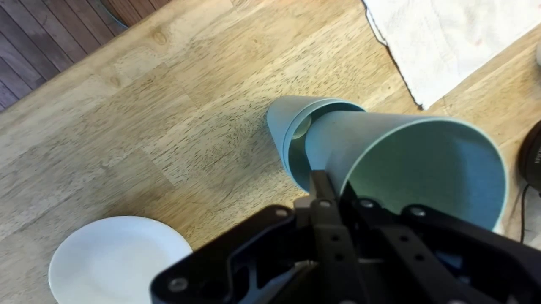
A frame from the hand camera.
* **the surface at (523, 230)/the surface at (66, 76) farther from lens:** the surface at (523, 230)
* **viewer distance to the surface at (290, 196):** 44 centimeters
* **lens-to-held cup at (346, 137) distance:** 17 centimeters
